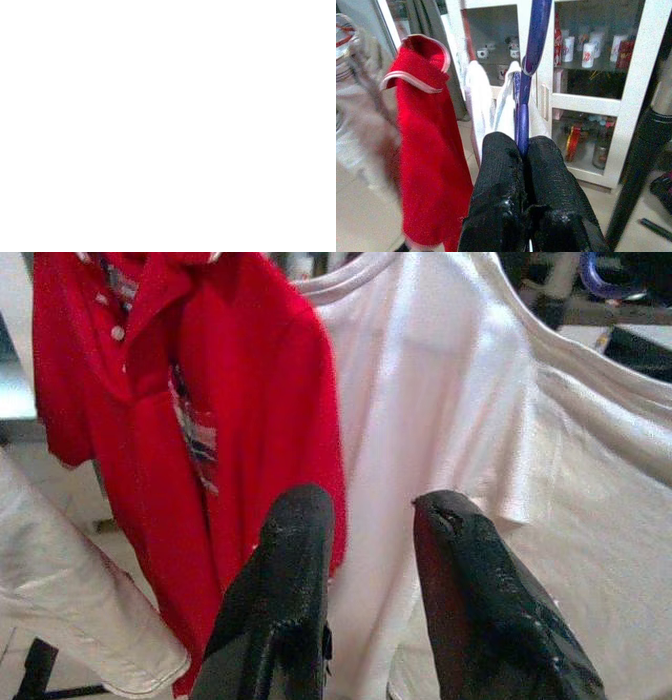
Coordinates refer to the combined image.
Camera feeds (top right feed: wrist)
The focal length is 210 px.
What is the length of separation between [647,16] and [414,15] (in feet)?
3.780

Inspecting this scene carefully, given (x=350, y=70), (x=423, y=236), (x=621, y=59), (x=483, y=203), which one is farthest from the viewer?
(x=621, y=59)

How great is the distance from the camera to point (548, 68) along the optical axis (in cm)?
79.1

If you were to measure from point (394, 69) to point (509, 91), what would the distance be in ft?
0.636

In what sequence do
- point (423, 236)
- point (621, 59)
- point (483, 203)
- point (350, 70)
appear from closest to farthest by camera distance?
point (483, 203)
point (423, 236)
point (350, 70)
point (621, 59)

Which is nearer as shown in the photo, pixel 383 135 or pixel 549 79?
pixel 383 135

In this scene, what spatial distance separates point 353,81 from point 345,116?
0.266ft

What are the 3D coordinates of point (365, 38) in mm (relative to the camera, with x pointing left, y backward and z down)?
(317, -486, -191)

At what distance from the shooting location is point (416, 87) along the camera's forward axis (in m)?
0.287

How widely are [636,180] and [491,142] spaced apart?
237 mm

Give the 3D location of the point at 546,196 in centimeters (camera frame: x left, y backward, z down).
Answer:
(-1.2, -6.1, 2.1)

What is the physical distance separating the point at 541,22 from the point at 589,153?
993 mm

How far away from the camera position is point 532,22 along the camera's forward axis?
6.4 cm

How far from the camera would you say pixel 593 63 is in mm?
769

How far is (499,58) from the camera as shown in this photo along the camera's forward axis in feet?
3.081

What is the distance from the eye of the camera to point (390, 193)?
0.418 meters

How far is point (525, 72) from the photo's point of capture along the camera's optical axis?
75 millimetres

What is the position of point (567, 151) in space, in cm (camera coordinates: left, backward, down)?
(-30.3, -101.2, 13.5)

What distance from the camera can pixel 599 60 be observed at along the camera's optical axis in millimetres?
759

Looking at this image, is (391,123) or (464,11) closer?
(391,123)

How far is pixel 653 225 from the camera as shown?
822 mm

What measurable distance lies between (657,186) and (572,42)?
715mm

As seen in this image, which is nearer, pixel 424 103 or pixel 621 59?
pixel 424 103
